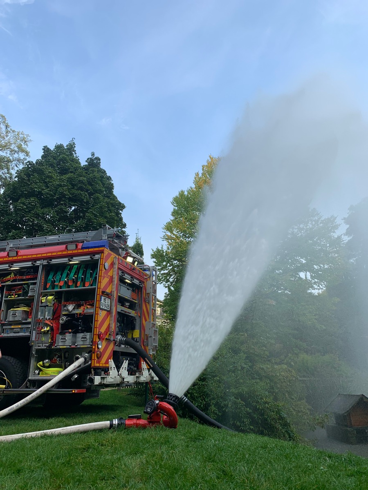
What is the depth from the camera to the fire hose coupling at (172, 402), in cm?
538.7
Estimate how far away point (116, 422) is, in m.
5.246
